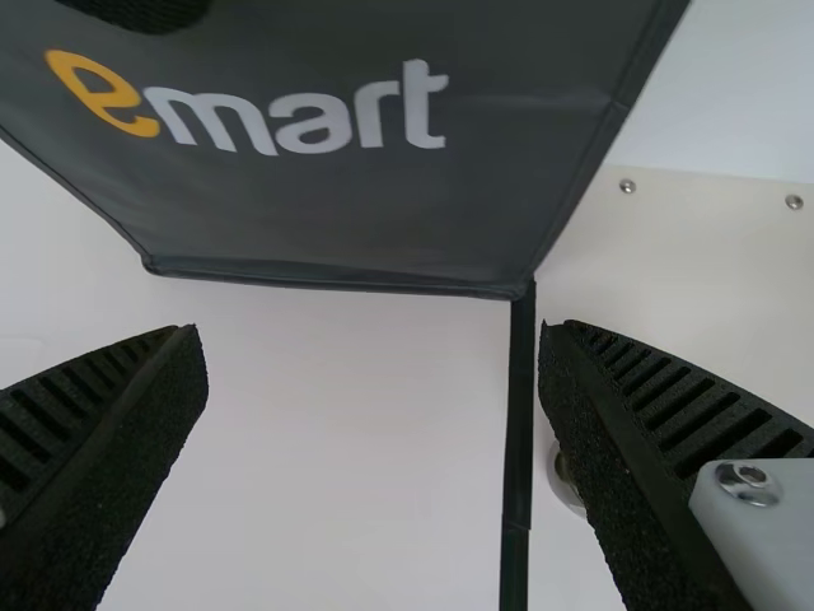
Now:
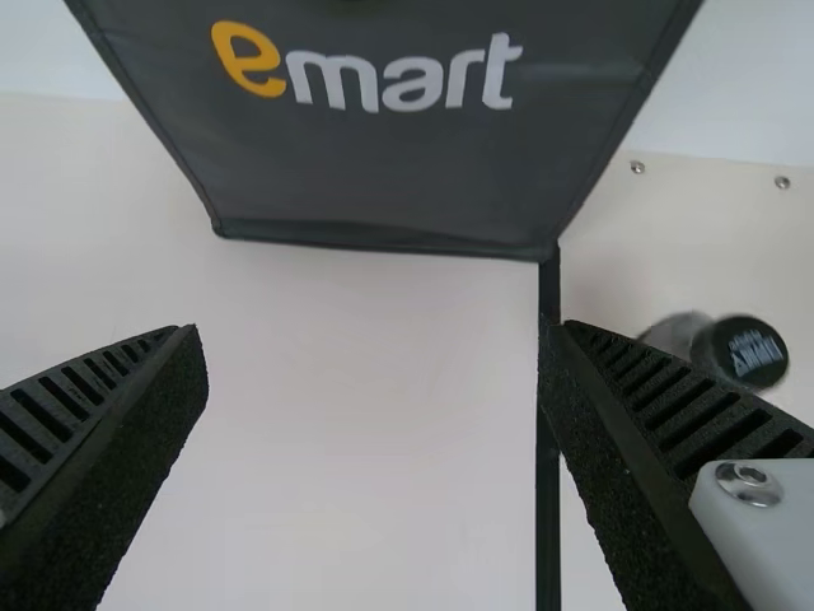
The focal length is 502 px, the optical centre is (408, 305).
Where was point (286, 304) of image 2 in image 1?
[224, 351]
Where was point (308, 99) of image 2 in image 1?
[190, 140]
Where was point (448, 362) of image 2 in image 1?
[404, 418]
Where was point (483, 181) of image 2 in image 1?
[431, 222]
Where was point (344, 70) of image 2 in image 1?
[219, 110]
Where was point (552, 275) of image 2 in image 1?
[526, 313]
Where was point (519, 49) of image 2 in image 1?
[443, 77]
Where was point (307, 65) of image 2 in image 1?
[173, 103]
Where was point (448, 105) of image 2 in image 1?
[364, 145]
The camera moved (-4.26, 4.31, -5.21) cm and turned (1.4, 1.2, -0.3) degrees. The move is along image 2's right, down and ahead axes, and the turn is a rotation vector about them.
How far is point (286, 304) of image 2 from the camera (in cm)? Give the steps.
Match in image 1: (224, 351)
Lens distortion: small
With the camera's turn undone = (224, 351) rotated by (-1.4, -1.2, 0.3) degrees = (211, 363)
Parallax in x = 211 - 286 = -75 px
Pixels from centre = 211 - 408 = -197 px
Depth = (focal length × move right - pixels from centre × move ahead) / parallax = (502 × (-4.26) - (-197) × (-5.21)) / (-75) = (-2138.52 - 1026.37) / (-75) = -3164.89 / (-75) = 42.2 cm
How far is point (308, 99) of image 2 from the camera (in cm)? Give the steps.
Match in image 1: (190, 140)
Lens distortion: small
With the camera's turn undone = (190, 140) rotated by (-1.4, -1.2, 0.3) degrees = (180, 151)
Parallax in x = 180 - 308 = -128 px
Pixels from centre = 180 - 408 = -228 px
Depth = (focal length × move right - pixels from centre × move ahead) / parallax = (502 × (-4.26) - (-228) × (-5.21)) / (-128) = (-2138.52 - 1187.88) / (-128) = -3326.4 / (-128) = 26.0 cm
